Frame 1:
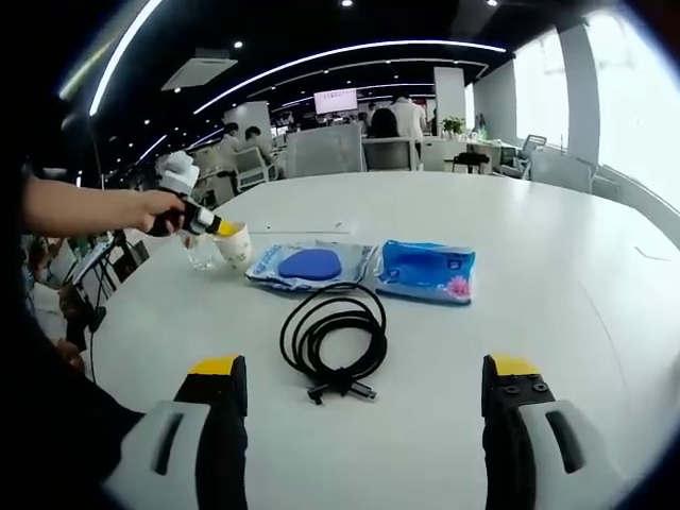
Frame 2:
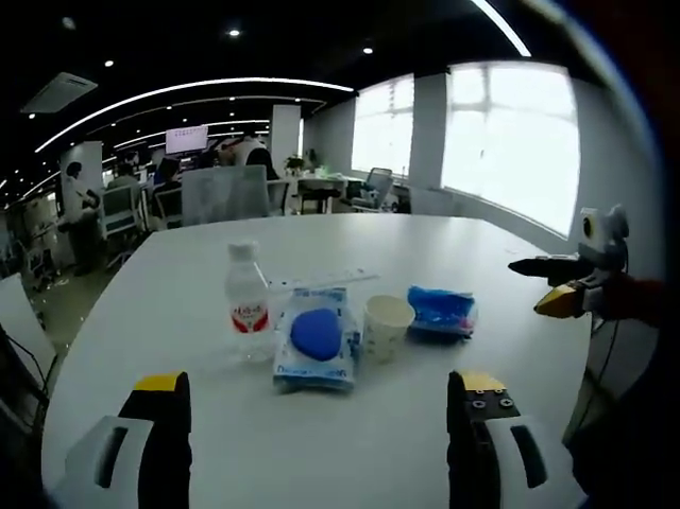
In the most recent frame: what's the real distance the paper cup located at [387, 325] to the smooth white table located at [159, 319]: 0.436 m
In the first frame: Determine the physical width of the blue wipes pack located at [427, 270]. About 0.082 m across.
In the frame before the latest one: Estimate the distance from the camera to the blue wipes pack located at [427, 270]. Somewhere near 0.309 m.
